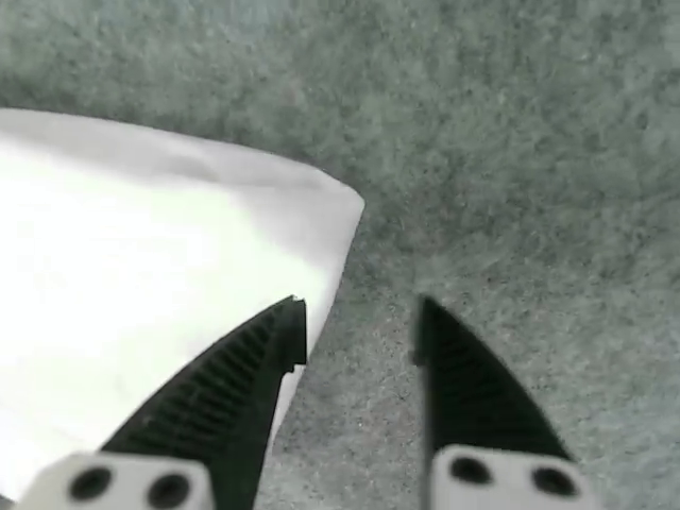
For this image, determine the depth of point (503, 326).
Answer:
It's roughly 15.1 cm from the lens.
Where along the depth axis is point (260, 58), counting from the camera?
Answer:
12.0 cm.
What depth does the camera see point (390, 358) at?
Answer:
Around 16.1 cm.
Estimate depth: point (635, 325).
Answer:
The depth is 14.7 cm.
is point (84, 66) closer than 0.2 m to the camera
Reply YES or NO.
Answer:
YES
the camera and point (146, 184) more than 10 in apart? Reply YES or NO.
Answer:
NO
